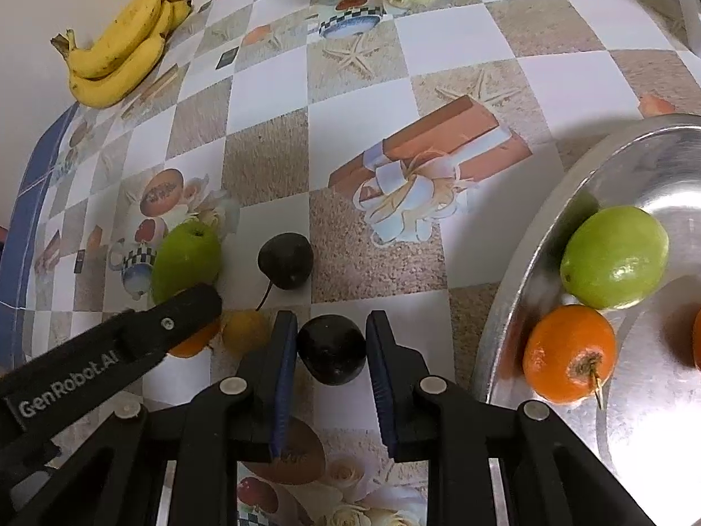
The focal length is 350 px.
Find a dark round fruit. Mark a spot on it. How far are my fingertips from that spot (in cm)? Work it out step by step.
Where the fingertips would meet: at (330, 327), depth ≈ 12.9 cm
Dark round fruit: at (330, 342), depth ≈ 11.6 cm
Forward = object depth − fingertip depth = 11.6 − 12.9 = -1.3 cm
Right of the fingertips ≈ 0.0 cm
Down from the fingertips ≈ 0.2 cm
Straight-line distance = √(forward² + right² + down²) = √((-1.3)² + 0.0² + 0.2²) = 1.3 cm
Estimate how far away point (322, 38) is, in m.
0.23
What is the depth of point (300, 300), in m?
0.17
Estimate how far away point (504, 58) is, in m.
0.16
